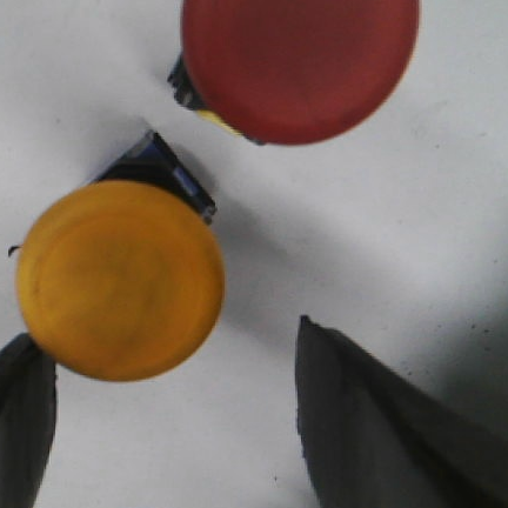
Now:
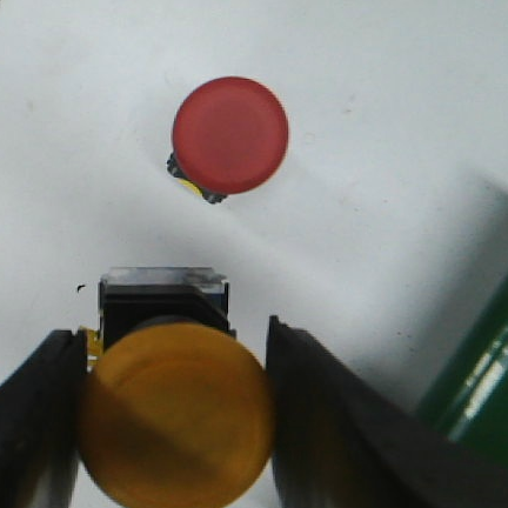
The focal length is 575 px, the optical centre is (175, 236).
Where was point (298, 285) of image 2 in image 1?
[339, 255]
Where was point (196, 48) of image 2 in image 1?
out of view
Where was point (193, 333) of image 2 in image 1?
moved
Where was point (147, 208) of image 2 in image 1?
[120, 132]
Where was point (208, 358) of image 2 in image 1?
moved
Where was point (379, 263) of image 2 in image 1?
[460, 229]
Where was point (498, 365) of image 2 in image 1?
out of view
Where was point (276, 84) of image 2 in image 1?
out of view
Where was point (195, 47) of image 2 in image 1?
out of view
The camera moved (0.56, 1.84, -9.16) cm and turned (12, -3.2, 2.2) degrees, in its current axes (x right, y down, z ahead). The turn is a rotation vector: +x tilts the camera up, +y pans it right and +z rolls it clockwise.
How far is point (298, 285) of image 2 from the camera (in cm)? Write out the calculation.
In image 1: (339, 255)
Lens distortion: small
Corrected for the turn = (339, 255) rotated by (-12, 3.2, -2.2) degrees = (383, 372)
Shift in y = 372 - 285 = 87 px
Pixels from centre = 372 - 236 = 136 px
Depth = (focal length * move down - pixels from centre * move ahead) / shift = (575 * 1.84 - 136 * (-9.16)) / 87 = (1058 - (-1245.76)) / 87 = 2303.76 / 87 = 26.5 cm
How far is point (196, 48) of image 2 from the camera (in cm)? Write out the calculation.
In image 1: out of view, so can't triangulate
Estimated depth ≈ 25.5 cm
